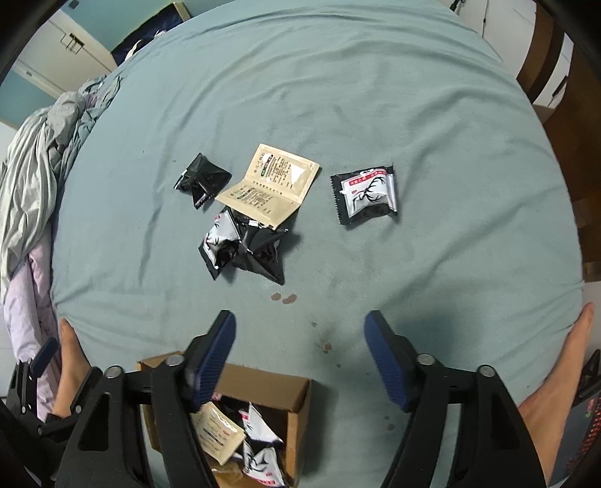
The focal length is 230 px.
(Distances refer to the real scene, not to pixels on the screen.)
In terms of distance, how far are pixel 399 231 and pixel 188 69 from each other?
20.20 inches

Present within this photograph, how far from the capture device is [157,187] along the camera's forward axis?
0.978ft

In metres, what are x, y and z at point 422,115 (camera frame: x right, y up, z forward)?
(0.156, 0.174, 0.230)

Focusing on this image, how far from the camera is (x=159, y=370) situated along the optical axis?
0.223 ft

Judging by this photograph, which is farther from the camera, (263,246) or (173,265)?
(173,265)

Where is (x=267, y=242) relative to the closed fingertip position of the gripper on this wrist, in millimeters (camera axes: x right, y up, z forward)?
(-30, 46, 87)

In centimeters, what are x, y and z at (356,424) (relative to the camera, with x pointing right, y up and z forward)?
(6.1, -18.2, 19.7)

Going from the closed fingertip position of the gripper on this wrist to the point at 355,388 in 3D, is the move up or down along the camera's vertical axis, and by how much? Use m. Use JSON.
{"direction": "down", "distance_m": 0.102}

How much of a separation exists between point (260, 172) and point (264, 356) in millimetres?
209

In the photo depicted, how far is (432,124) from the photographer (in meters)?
0.225

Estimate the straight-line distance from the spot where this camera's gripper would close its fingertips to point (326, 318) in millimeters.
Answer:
106

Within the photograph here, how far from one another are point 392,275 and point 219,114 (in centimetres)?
31.9

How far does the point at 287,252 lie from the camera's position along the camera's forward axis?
244mm

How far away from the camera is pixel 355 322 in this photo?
0.220 meters

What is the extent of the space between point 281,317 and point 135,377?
7.13 inches

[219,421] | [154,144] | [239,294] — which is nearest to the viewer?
[219,421]

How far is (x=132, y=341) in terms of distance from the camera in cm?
28.6

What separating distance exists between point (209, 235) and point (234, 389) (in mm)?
155

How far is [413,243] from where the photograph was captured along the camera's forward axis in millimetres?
215

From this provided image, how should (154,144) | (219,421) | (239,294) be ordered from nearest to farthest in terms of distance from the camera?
(219,421) → (239,294) → (154,144)

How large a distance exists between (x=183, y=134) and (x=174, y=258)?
0.195 m

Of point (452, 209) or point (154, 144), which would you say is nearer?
point (452, 209)

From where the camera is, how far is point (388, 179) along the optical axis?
0.710 ft

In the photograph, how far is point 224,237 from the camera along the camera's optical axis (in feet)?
0.754

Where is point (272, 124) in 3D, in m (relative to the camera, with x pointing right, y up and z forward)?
(-0.033, 0.165, 0.270)

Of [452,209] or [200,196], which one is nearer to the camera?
[452,209]

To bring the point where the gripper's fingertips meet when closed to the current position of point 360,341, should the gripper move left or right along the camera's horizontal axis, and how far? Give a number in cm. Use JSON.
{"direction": "right", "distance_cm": 6.0}
